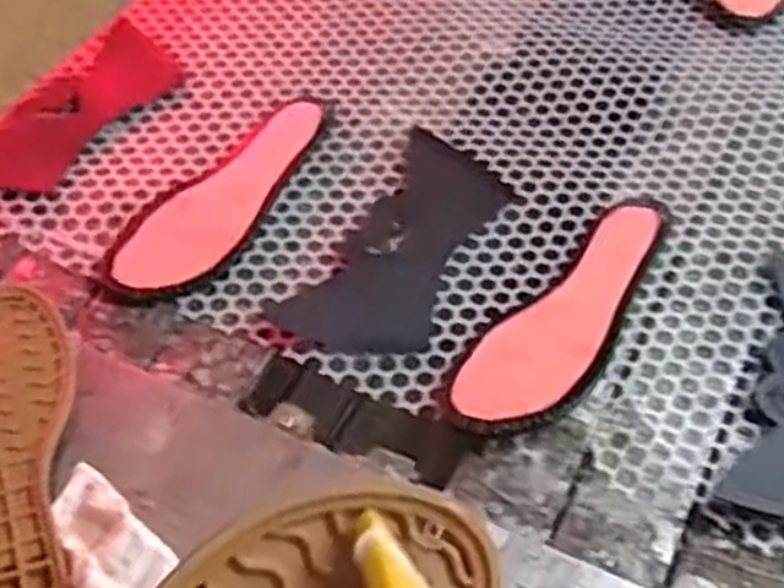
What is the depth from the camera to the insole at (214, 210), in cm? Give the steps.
Opposite edges: (104, 282), (325, 115)
Actual size across the line of sight ≈ 19.7 cm
Size in the image = √((325 − 104)² + (282 − 115)²) = 277 px
Focal length ≈ 950 px
Depth = focal length × actual size / size in the image = 950 × 19.7 / 277 = 67.6 cm
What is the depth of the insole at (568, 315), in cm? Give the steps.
Opposite edges: (456, 422), (666, 213)
Actual size across the line of sight ≈ 18.9 cm
Size in the image = √((666 − 456)² + (422 − 213)²) = 296 px
Depth = focal length × actual size / size in the image = 950 × 18.9 / 296 = 60.7 cm
